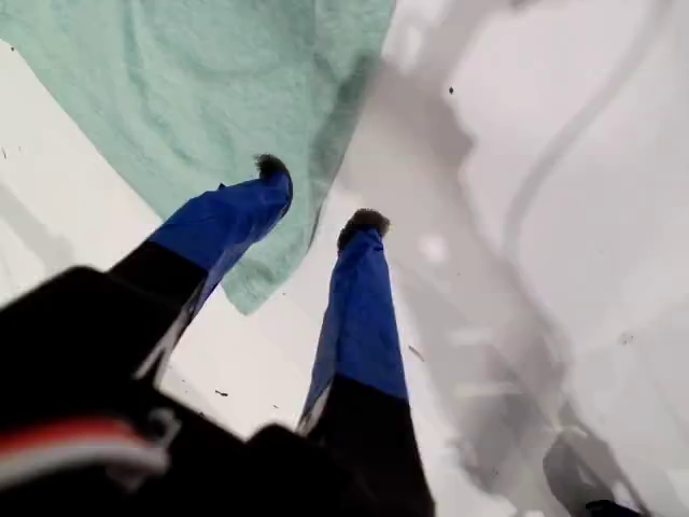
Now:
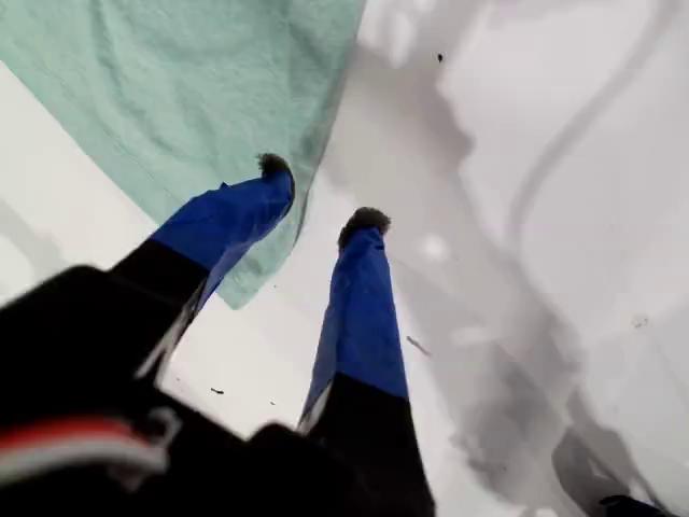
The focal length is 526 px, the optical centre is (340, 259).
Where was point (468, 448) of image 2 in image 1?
[464, 451]
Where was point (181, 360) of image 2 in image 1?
[185, 362]
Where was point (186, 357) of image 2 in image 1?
[192, 359]
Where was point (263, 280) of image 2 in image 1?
[274, 287]
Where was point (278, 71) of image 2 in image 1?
[300, 94]
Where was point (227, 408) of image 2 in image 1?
[231, 411]
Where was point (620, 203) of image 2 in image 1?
[611, 225]
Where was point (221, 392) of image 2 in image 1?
[225, 394]
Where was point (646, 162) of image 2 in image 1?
[635, 189]
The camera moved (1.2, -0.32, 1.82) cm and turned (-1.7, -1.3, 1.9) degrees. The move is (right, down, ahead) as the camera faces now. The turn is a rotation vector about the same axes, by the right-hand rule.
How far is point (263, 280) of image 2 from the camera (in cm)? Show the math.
In image 1: (274, 287)
Lens distortion: small
Corrected for the turn = (274, 287) rotated by (1.7, 1.3, -1.9) degrees = (287, 273)
Parallax in x = 287 - 263 = 24 px
Pixels from centre = 287 - 340 = -53 px
Depth = (focal length * move right - pixels from centre * move ahead) / parallax = (526 * 1.2 - (-53) * 1.82) / 24 = (631.2 - (-96.46)) / 24 = 727.66 / 24 = 30.3 cm
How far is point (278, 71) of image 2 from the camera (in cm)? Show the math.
In image 1: (300, 94)
Lens distortion: small
Corrected for the turn = (300, 94) rotated by (1.7, 1.3, -1.9) degrees = (306, 78)
Parallax in x = 306 - 278 = 28 px
Pixels from centre = 306 - 340 = -34 px
Depth = (focal length * move right - pixels from centre * move ahead) / parallax = (526 * 1.2 - (-34) * 1.82) / 28 = (631.2 - (-61.88)) / 28 = 693.08 / 28 = 24.8 cm
